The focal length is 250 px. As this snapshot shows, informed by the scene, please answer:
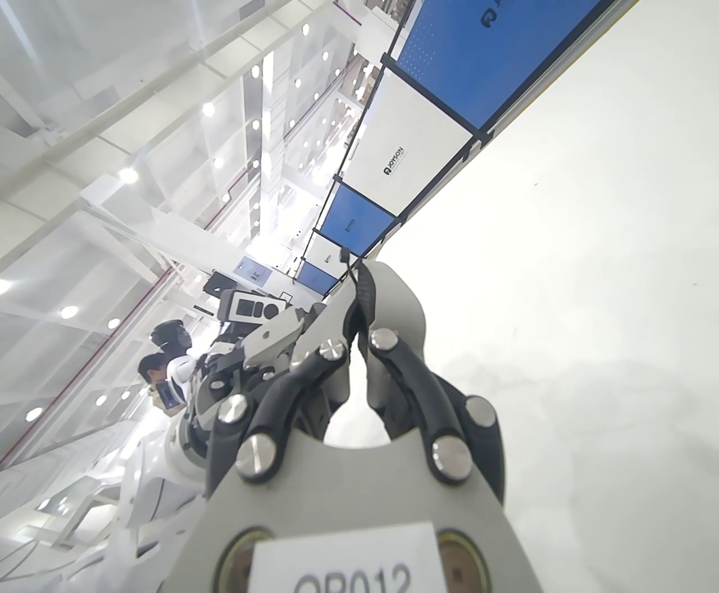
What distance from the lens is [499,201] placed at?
0.328 m

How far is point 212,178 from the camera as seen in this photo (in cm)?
406.2

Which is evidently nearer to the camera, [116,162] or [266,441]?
[266,441]

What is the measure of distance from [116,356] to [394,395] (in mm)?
5566

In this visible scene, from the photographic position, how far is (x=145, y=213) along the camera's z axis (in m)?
2.898

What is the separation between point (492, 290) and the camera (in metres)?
0.256

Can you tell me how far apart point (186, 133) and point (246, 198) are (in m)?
1.519

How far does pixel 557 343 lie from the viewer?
0.553ft

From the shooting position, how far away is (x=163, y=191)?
3425 mm

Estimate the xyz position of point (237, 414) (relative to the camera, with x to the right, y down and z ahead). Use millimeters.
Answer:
(-39, 38, 69)

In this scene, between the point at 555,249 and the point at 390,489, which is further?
the point at 555,249

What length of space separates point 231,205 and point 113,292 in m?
2.136

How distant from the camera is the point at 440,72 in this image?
61.23 inches

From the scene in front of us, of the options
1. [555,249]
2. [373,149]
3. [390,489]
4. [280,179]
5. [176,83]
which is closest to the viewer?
[390,489]

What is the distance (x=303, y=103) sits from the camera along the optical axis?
496.2 cm

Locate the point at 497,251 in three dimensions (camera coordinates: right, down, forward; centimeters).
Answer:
(13.3, -3.0, 28.0)

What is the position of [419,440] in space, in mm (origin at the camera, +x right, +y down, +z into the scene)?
(11, 42, 64)

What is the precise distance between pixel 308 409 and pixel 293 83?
599.0 centimetres

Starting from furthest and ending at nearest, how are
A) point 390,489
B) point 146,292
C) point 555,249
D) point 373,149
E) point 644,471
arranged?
1. point 146,292
2. point 373,149
3. point 555,249
4. point 644,471
5. point 390,489

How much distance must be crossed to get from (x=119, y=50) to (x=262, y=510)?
4390 mm

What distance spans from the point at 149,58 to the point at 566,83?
4.397m

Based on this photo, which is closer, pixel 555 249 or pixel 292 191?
pixel 555 249

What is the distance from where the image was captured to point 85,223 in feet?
9.068
